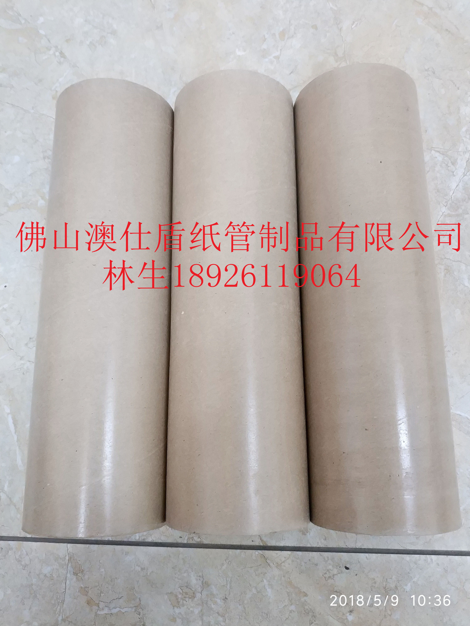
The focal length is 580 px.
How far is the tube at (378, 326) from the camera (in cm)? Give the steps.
Endpoints: (342, 65), (387, 534)
Physical size: about 34.7 cm
Size in pixels = sqrt((387 - 342)^2 + (534 - 65)^2) = 471 px
Depth = focal length * physical size / size in pixels = 580 * 34.7 / 471 = 42.7 cm
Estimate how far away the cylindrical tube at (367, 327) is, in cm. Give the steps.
Endpoints: (361, 65), (385, 533)
Physical size: about 34.6 cm
Size in pixels = sqrt((385 - 361)^2 + (533 - 65)^2) = 469 px
Depth = focal length * physical size / size in pixels = 580 * 34.6 / 469 = 42.8 cm
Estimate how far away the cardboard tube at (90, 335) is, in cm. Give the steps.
Endpoints: (105, 79), (93, 537)
Physical size: about 34.6 cm
Size in pixels = sqrt((105 - 93)^2 + (537 - 79)^2) = 458 px
Depth = focal length * physical size / size in pixels = 580 * 34.6 / 458 = 43.8 cm
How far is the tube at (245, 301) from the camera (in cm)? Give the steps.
Endpoints: (237, 70), (237, 533)
Physical size: about 34.6 cm
Size in pixels = 533 - 70 = 463 px
Depth = focal length * physical size / size in pixels = 580 * 34.6 / 463 = 43.3 cm
